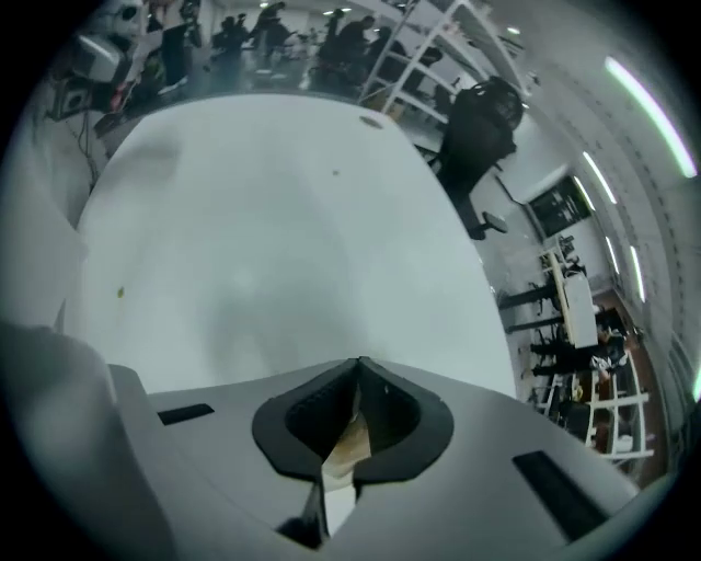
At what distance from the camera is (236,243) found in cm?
12.6

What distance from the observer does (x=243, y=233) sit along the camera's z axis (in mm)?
131

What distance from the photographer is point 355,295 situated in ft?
0.500

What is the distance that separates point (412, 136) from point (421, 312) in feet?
9.006

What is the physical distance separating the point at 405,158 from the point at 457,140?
0.619 meters

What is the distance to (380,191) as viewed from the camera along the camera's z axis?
21.3 centimetres

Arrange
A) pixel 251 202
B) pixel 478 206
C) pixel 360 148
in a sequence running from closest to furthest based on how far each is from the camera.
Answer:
pixel 251 202 → pixel 360 148 → pixel 478 206

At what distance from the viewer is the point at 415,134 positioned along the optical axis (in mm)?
1910

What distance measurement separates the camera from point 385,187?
8.62 inches

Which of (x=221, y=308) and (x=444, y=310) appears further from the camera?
(x=444, y=310)

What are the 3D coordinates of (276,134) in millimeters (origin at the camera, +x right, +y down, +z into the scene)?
(-119, -215, 184)

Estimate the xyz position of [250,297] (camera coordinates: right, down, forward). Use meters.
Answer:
(-0.086, 0.015, 0.119)

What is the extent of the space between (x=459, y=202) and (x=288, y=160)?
0.825 metres

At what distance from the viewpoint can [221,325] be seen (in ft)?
0.341

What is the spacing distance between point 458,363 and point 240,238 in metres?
0.271

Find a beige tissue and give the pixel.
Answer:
(348, 437)

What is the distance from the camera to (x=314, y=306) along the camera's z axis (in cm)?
13.6

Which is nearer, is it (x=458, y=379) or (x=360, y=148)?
(x=458, y=379)
